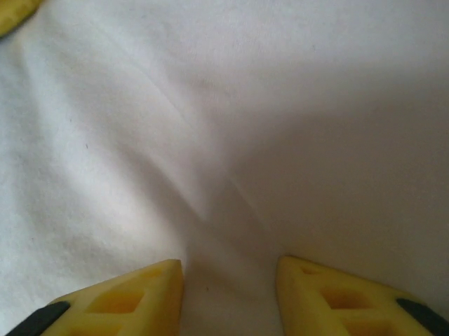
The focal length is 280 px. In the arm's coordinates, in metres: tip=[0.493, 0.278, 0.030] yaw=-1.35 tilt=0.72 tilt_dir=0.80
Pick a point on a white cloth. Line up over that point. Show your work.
White cloth: pixel (225, 136)
Where the gripper would land: (233, 271)
Offset right in the picture ~ -0.004 m
Offset up in the picture ~ 0.049 m
Picture right, in the arm's axes = (cos(yaw), sin(yaw)) = (cos(-1.35), sin(-1.35)) = (0.219, -0.976)
Picture up, in the arm's axes = (-sin(yaw), cos(yaw)) = (0.976, 0.219)
Move = offset right * picture right + offset up * picture up = -0.004 * (0.219, -0.976) + 0.049 * (0.976, 0.219) = (0.047, 0.015) m
New position = tip + move = (0.493, 0.278) + (0.047, 0.015) = (0.540, 0.293) m
Distance to move = sqrt(0.047**2 + 0.015**2) = 0.049 m
Lined up before the move (within 0.02 m)? 0.049 >= 0.02, so no
